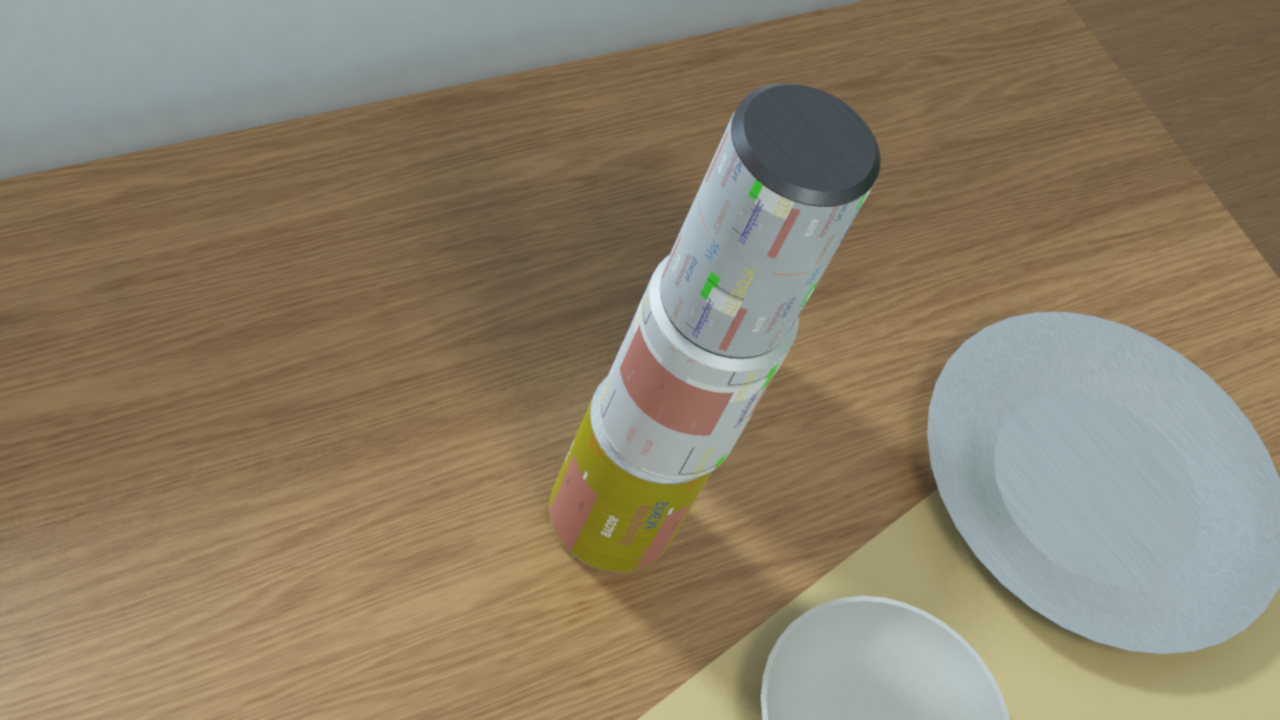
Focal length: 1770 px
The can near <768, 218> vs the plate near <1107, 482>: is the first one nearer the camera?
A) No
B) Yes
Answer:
B
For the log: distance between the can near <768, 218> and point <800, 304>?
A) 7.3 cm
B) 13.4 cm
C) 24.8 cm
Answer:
A
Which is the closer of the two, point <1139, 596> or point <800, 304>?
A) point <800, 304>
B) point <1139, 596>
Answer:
A
